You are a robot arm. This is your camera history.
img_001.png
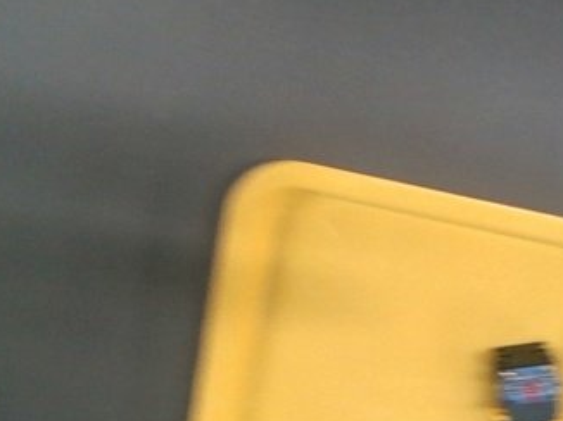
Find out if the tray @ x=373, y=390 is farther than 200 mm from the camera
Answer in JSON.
{"result": true}
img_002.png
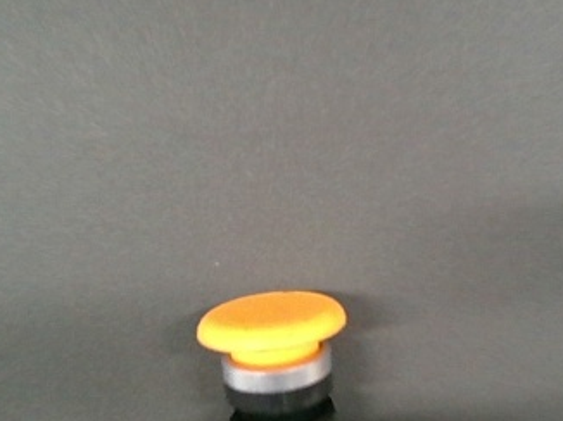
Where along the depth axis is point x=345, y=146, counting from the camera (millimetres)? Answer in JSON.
{"result_mm": 190}
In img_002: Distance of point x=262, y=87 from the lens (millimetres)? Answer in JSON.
{"result_mm": 191}
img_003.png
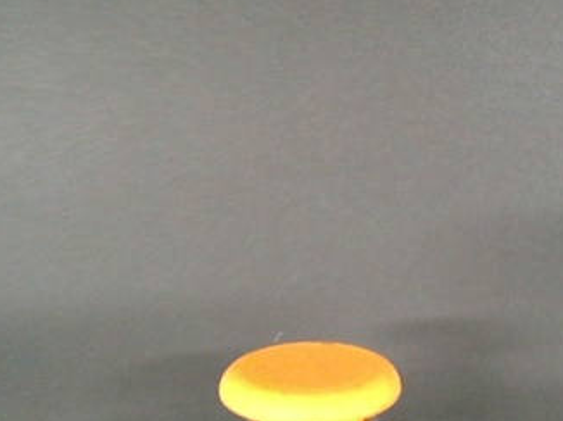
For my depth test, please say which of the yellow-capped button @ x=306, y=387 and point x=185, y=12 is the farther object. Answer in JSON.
{"result": "point x=185, y=12"}
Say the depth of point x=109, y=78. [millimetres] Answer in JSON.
{"result_mm": 225}
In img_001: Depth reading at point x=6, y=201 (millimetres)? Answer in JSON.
{"result_mm": 420}
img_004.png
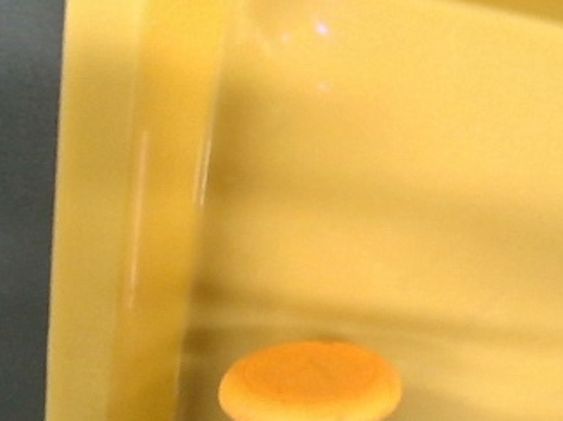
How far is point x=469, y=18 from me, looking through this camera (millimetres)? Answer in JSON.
{"result_mm": 149}
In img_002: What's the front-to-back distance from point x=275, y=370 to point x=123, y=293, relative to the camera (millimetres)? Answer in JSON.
{"result_mm": 30}
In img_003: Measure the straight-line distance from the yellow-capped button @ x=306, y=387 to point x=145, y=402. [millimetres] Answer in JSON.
{"result_mm": 102}
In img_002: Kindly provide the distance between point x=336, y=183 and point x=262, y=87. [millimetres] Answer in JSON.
{"result_mm": 34}
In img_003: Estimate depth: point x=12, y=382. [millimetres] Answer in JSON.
{"result_mm": 238}
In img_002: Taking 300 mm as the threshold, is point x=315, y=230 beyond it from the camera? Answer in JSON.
{"result": false}
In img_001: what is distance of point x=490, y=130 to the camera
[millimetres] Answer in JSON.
{"result_mm": 369}
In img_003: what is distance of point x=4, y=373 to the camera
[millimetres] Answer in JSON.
{"result_mm": 238}
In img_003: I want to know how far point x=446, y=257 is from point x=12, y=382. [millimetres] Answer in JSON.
{"result_mm": 155}
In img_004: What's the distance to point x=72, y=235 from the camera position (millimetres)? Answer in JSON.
{"result_mm": 139}
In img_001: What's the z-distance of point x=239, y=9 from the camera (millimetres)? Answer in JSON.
{"result_mm": 372}
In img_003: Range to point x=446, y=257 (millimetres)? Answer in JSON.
{"result_mm": 216}
